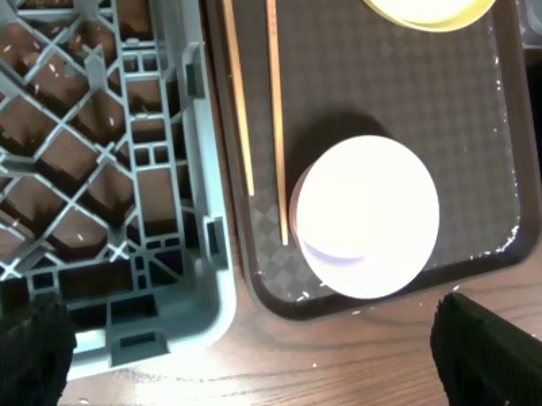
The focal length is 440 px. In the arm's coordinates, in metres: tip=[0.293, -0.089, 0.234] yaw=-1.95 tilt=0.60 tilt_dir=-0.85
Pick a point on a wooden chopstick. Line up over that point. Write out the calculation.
Wooden chopstick: at (241, 103)
Spot straight below the gripper: (149, 231)
Offset right in the picture ~ 0.069 m
Offset up in the picture ~ 0.097 m
Picture right, in the arm's axes = (cos(yaw), sin(yaw)) = (cos(-1.95), sin(-1.95)) = (-0.370, -0.929)
Picture up, in the arm's axes = (-sin(yaw), cos(yaw)) = (0.929, -0.370)
Move = offset right * picture right + offset up * picture up = 0.069 * (-0.370, -0.929) + 0.097 * (0.929, -0.370) = (0.065, -0.100) m
New position = tip + move = (0.293, -0.089) + (0.065, -0.100) = (0.358, -0.189) m
Distance to move = sqrt(0.065**2 + (-0.100)**2) = 0.119 m
Already lined up (within 0.02 m)? 0.119 >= 0.02, so no
